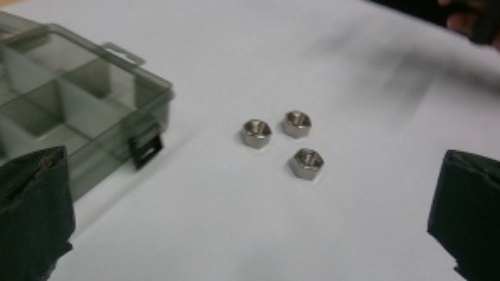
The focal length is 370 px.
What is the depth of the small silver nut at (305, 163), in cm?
29.1
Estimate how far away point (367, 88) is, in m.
0.375
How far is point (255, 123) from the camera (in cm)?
28.9
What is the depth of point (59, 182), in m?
0.081
